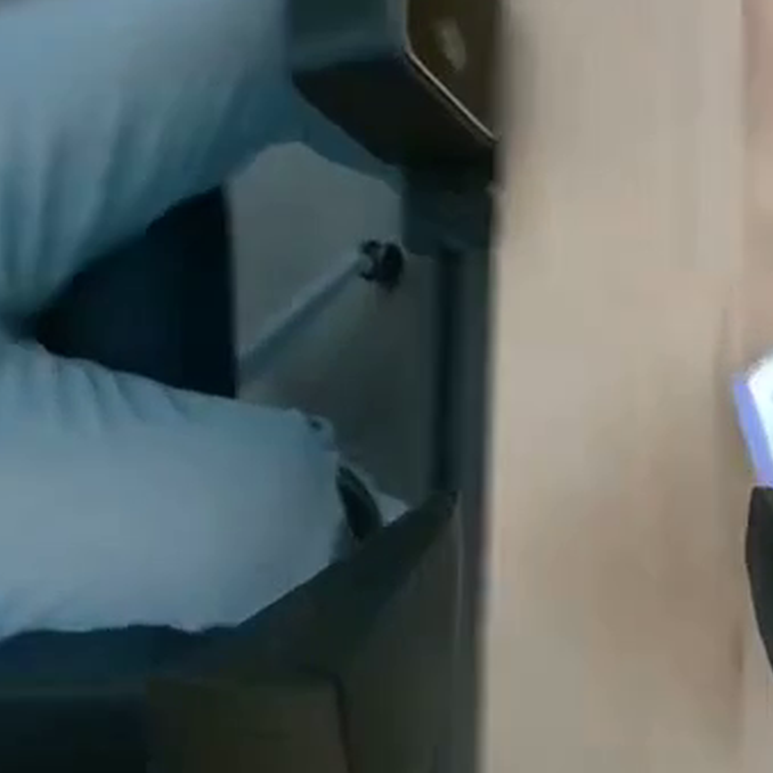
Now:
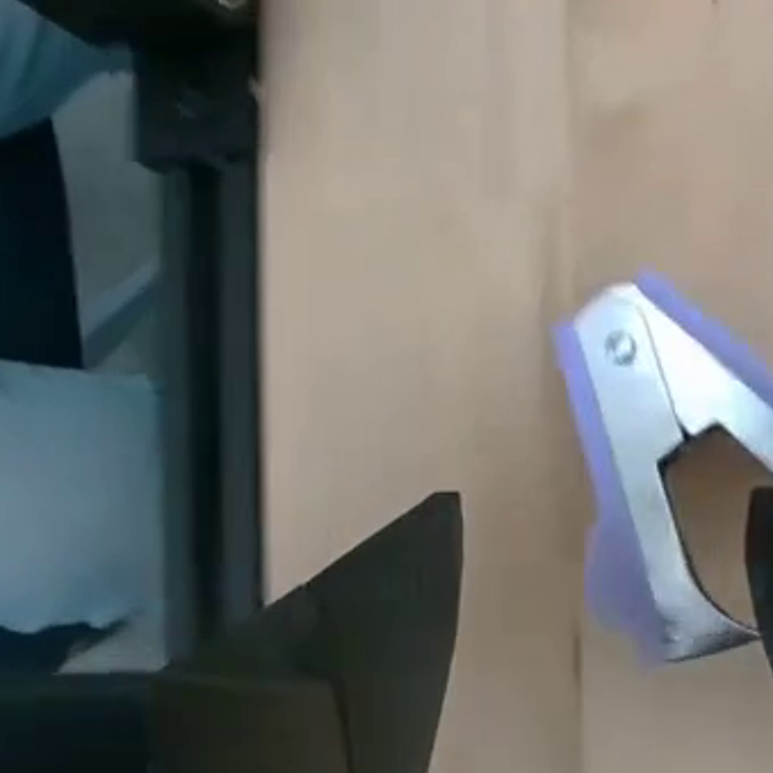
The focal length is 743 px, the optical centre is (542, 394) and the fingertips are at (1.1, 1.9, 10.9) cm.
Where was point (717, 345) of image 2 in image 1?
out of view
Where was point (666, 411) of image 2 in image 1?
out of view
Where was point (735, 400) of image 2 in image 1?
out of view
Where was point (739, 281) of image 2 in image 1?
out of view
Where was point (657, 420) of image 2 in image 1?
out of view
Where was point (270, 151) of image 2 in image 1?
[503, 239]
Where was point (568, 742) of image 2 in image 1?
[728, 717]
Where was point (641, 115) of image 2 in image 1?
out of view
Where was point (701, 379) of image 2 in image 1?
out of view
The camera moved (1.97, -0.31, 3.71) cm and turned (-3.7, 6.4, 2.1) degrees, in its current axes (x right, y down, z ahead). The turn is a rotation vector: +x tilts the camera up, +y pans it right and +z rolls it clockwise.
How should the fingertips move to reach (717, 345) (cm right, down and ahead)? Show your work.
In image 1: out of view, so can't triangulate
Depth: about 11.7 cm
Right of the camera = (x - centre x) * depth / focal length = (717 - 542) * 11.7 / 743 = 2.8 cm
Down from the camera = (y - centre y) * depth / focal length = (345 - 394) * 11.7 / 743 = -0.8 cm
Offset = (right, down, depth) - fingertips = (2.8, -0.8, 11.7) - (1.1, 1.9, 10.9) = (1.7, -2.7, 0.8) cm
Would the fingertips close on that exact spot? no
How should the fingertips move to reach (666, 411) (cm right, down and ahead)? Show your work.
In image 1: out of view, so can't triangulate
Depth: about 11.3 cm
Right of the camera = (x - centre x) * depth / focal length = (666 - 542) * 11.3 / 743 = 1.9 cm
Down from the camera = (y - centre y) * depth / focal length = (411 - 394) * 11.3 / 743 = 0.3 cm
Offset = (right, down, depth) - fingertips = (1.9, 0.3, 11.3) - (1.1, 1.9, 10.9) = (0.8, -1.6, 0.4) cm
Would the fingertips close on that exact spot? maybe
